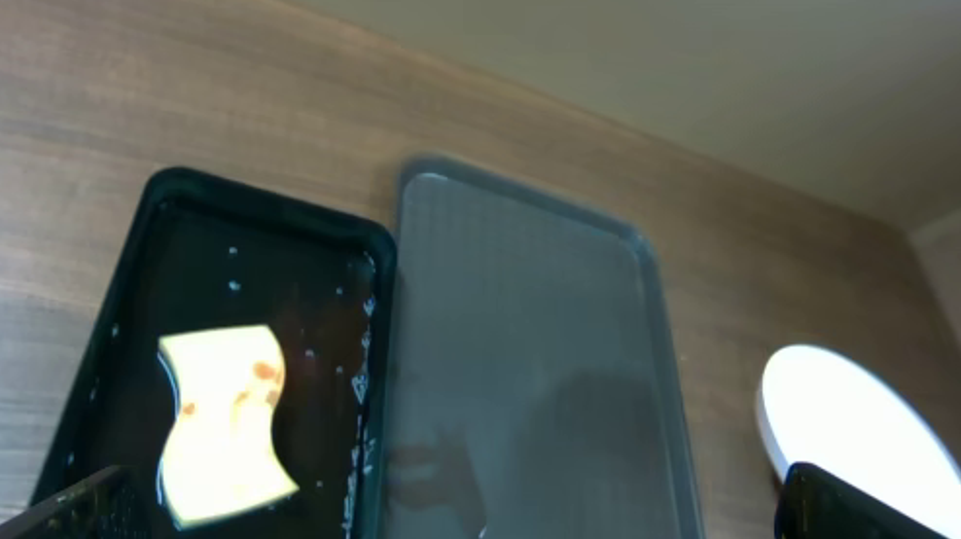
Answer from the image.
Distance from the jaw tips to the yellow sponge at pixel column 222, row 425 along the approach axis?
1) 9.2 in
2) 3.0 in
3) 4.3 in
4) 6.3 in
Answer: 1
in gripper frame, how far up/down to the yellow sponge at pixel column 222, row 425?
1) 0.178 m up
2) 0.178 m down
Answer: 2
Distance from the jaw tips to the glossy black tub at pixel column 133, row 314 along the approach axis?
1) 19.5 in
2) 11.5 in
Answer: 2
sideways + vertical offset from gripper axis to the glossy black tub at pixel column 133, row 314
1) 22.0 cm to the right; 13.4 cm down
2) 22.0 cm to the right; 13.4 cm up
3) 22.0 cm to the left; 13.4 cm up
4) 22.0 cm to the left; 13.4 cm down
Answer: 4
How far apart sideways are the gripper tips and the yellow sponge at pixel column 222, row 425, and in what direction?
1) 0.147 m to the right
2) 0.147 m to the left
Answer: 2
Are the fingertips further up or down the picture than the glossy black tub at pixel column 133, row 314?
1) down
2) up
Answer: 1
